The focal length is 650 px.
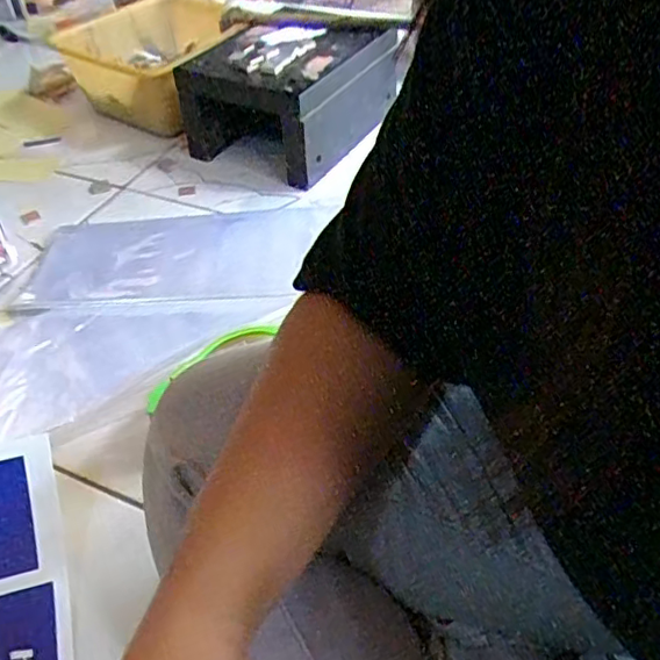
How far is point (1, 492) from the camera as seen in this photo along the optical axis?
516mm

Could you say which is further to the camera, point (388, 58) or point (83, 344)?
point (388, 58)

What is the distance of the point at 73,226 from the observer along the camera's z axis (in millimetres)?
853

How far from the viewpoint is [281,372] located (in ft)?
1.195

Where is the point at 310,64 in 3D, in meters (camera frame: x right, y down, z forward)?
(-0.026, -0.359, 0.875)

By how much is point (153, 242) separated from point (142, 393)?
0.238 m

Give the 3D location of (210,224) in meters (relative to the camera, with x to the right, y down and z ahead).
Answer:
(-0.151, -0.133, 0.821)

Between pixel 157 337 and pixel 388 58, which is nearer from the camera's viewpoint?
pixel 157 337

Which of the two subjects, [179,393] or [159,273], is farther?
[159,273]

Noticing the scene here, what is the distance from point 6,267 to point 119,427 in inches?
11.24

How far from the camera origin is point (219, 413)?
1.198 ft

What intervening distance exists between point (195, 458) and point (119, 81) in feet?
2.455

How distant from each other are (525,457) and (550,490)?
0.076ft

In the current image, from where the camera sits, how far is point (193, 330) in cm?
71.1

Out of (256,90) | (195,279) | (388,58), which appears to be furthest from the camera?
(388,58)

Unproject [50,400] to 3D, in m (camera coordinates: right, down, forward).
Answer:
(-0.269, 0.068, 0.622)

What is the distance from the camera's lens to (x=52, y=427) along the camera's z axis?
0.607 m

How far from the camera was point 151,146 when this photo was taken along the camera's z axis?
97.7 cm

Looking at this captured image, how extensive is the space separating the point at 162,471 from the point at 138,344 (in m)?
0.353

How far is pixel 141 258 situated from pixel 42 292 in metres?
0.117

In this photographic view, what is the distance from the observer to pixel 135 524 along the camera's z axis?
54.8cm

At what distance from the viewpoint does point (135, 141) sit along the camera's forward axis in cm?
101.5

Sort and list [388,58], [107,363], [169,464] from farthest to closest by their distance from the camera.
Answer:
[388,58] > [107,363] > [169,464]
